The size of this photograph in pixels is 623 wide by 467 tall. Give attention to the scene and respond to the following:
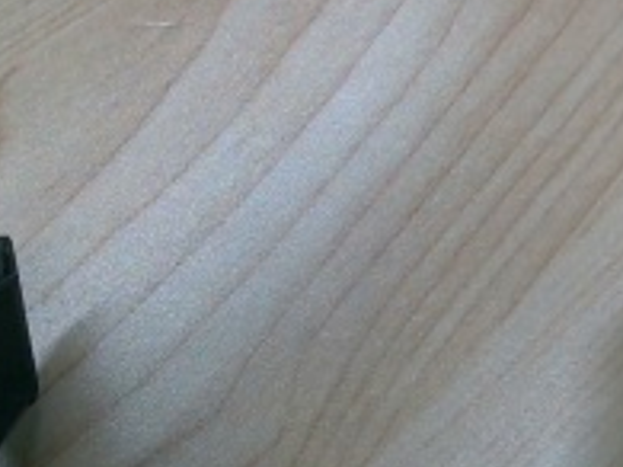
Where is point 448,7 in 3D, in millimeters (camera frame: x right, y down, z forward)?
(24, -39, 124)

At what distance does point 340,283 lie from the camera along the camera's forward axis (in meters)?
0.101

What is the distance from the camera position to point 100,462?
3.55 inches

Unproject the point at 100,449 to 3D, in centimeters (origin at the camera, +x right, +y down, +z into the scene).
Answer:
(-2.8, 2.9, 9.1)

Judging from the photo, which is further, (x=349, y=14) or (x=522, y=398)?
(x=349, y=14)

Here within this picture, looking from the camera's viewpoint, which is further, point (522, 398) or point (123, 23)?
point (123, 23)

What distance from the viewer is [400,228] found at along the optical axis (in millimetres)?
105

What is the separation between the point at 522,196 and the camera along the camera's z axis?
0.107 m

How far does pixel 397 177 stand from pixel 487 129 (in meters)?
0.017

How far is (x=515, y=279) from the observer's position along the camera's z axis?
0.101 metres

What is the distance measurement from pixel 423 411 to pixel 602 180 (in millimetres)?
47

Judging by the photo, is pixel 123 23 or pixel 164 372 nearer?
pixel 164 372

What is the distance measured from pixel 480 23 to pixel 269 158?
0.148 feet

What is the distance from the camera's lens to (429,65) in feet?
0.389

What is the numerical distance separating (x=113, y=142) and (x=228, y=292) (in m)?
0.032

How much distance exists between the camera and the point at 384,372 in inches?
3.75

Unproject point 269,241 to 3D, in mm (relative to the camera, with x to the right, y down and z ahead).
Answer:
(-6, 1, 104)

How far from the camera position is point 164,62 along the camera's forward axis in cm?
11.9

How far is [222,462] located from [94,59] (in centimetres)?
7.1

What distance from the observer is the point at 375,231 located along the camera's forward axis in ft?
0.344

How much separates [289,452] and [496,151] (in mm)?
57
